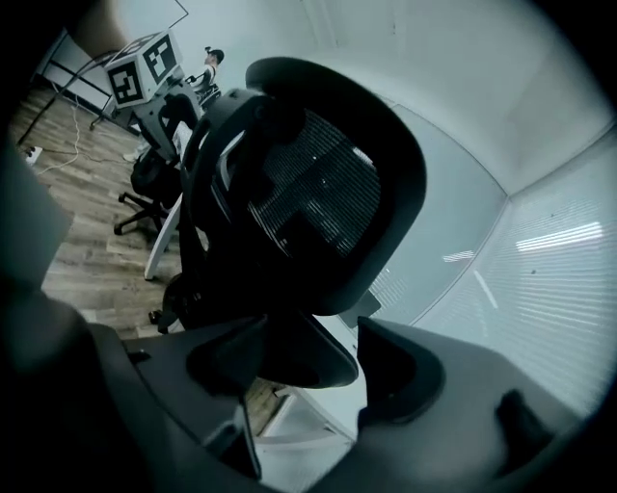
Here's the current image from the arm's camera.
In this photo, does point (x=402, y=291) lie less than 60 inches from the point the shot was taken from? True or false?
true
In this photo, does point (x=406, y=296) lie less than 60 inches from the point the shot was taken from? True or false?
true
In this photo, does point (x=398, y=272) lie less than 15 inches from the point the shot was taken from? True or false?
false
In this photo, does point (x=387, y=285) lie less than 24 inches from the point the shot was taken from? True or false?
false
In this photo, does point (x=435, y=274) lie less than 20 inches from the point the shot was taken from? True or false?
false
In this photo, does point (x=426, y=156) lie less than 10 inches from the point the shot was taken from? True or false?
false
